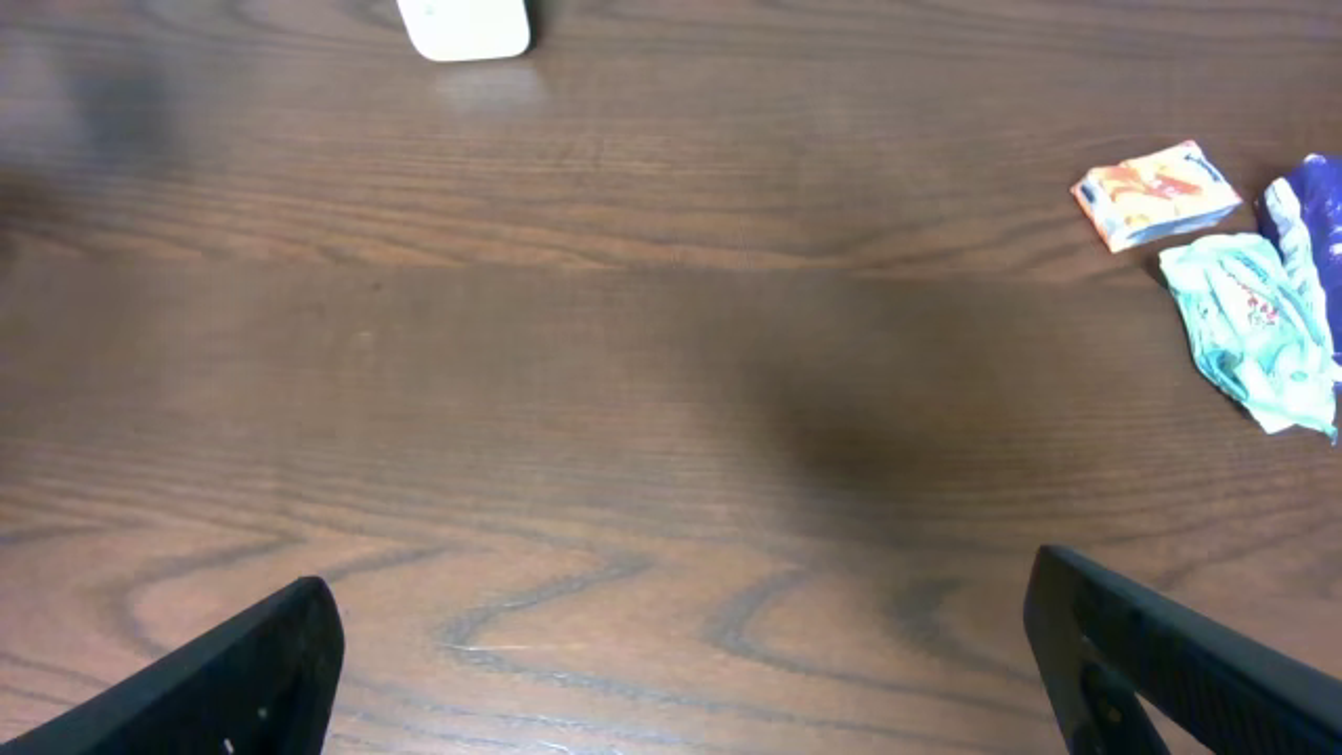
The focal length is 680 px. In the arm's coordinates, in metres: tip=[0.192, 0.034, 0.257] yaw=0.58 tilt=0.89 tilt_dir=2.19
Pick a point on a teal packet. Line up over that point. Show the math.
Teal packet: at (1261, 338)
Where the gripper would land: (694, 687)
Offset right in the image ~ 0.303 m
Offset up in the image ~ 0.165 m
Image right, in the arm's axes = (cos(yaw), sin(yaw)) = (cos(0.58), sin(0.58)) = (0.836, 0.548)
Image up, in the arm's axes = (-sin(yaw), cos(yaw)) = (-0.548, 0.836)
Move = offset right * image right + offset up * image up = 0.303 * (0.836, 0.548) + 0.165 * (-0.548, 0.836) = (0.163, 0.304) m
Goal = tip + move = (0.192, 0.034) + (0.163, 0.304) = (0.355, 0.338) m
Distance to move = sqrt(0.163**2 + 0.304**2) = 0.345 m
Lined up already (within 0.02 m)? 0.345 >= 0.02, so no
